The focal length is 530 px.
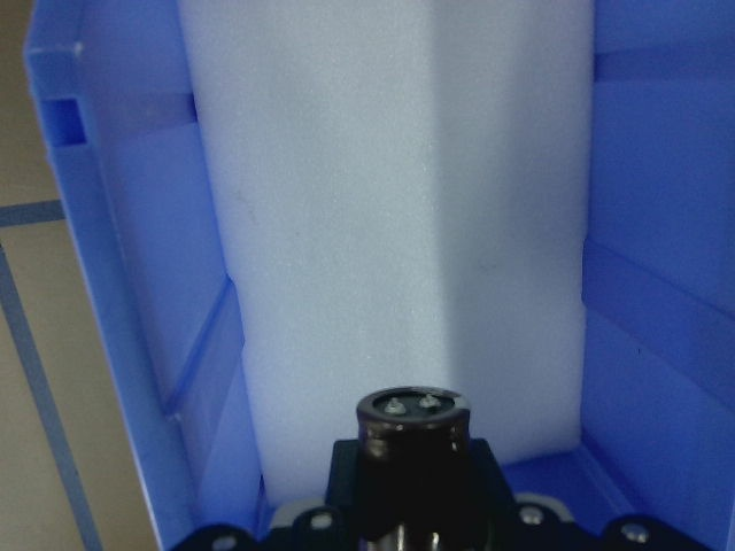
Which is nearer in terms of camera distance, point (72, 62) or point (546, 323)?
point (72, 62)

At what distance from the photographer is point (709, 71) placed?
0.593 ft

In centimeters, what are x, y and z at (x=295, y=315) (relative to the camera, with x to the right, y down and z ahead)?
(-3.9, 2.1, 26.4)

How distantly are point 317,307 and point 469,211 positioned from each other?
8.8 cm

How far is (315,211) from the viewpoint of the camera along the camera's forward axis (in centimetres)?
25.0

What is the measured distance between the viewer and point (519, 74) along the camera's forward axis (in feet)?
0.799

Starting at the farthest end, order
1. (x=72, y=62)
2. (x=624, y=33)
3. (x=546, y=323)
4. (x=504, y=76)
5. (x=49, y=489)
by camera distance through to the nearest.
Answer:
(x=49, y=489) → (x=546, y=323) → (x=504, y=76) → (x=624, y=33) → (x=72, y=62)

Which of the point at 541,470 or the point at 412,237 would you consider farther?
the point at 541,470

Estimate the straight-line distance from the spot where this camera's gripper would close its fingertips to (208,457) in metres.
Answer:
0.071

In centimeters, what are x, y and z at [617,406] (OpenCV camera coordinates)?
(11.9, 6.6, 26.1)

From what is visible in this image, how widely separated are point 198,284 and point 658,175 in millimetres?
186

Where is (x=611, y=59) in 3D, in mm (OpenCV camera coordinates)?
(103, -93, 230)

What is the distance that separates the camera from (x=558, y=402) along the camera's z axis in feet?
0.977

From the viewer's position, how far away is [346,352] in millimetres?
274

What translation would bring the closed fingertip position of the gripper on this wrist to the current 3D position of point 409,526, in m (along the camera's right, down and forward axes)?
(-0.002, 0.004, -0.027)

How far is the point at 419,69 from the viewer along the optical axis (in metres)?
0.238

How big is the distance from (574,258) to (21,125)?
0.903ft

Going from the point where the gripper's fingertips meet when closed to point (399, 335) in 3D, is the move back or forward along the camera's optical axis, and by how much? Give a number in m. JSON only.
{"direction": "forward", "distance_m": 0.115}

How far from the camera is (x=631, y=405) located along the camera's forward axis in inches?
9.82

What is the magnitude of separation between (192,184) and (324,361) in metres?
0.113

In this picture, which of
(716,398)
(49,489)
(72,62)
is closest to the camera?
(72,62)

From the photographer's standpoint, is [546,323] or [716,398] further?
[546,323]

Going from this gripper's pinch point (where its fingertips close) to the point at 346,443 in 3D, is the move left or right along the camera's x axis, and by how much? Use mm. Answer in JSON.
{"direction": "left", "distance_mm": 19}

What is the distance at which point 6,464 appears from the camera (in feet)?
0.982

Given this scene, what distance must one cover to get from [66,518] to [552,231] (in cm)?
32.5

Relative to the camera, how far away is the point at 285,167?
9.55 inches

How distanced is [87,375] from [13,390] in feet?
0.135
